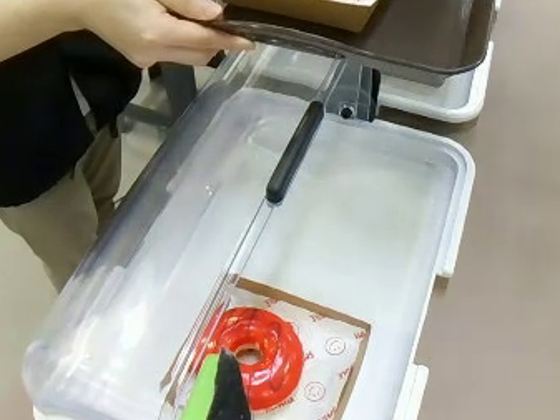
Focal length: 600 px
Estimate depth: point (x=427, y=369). 491 millimeters
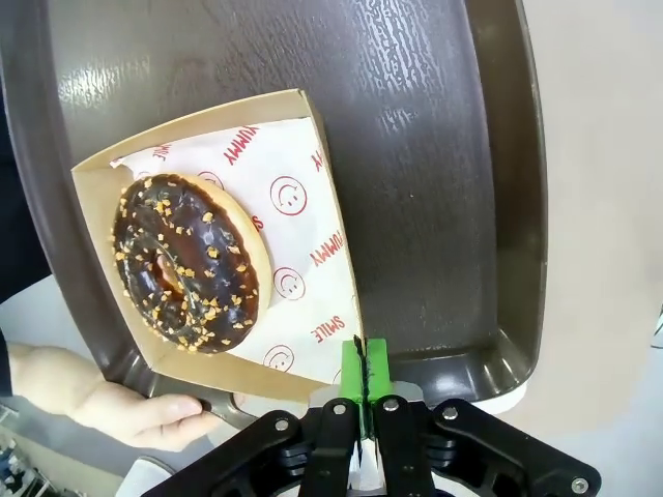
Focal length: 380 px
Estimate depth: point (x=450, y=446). 90 millimeters
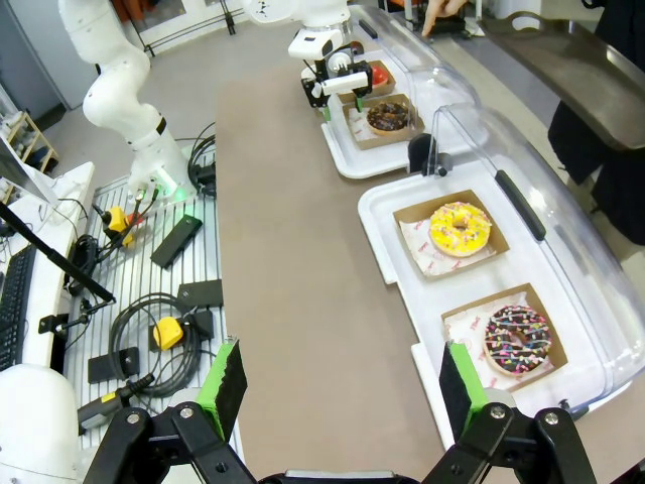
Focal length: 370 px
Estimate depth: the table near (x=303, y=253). 596 millimeters
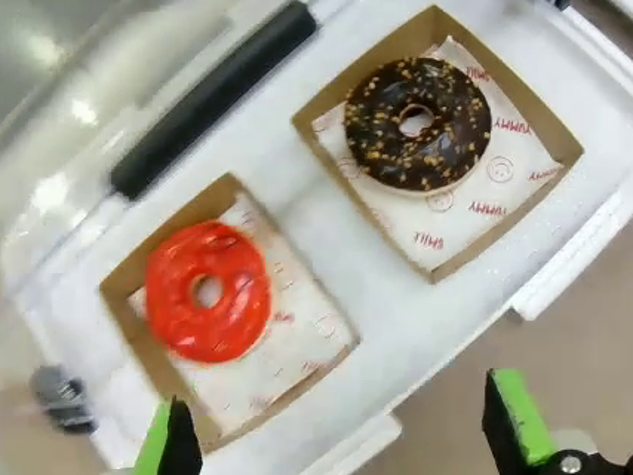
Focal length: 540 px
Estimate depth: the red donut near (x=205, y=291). 347 millimeters
